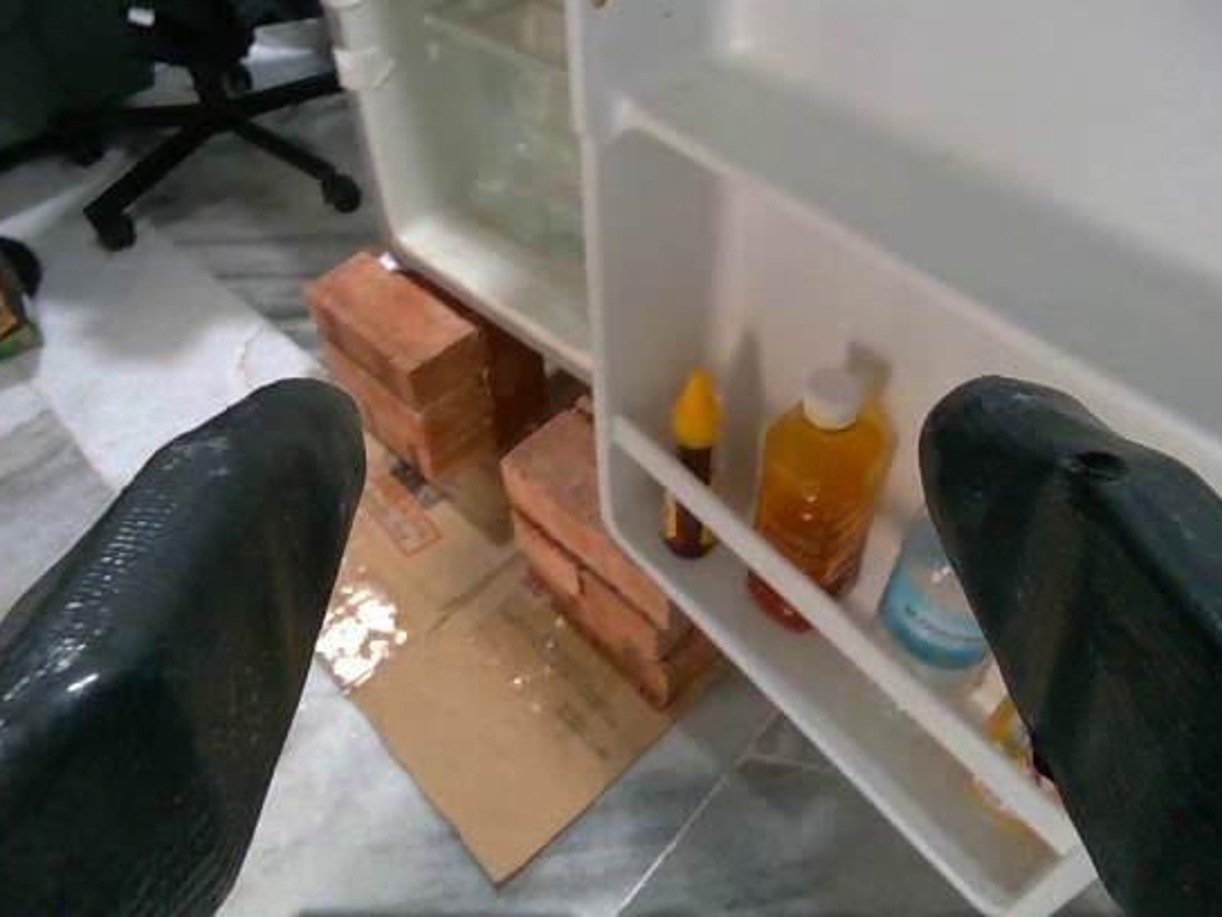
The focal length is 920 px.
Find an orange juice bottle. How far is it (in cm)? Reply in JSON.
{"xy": [812, 515], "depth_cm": 49.7}
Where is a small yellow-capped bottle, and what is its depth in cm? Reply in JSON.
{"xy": [692, 468], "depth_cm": 56.1}
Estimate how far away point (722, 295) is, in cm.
54.2
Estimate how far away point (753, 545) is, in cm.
50.5
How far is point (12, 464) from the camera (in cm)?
110.1
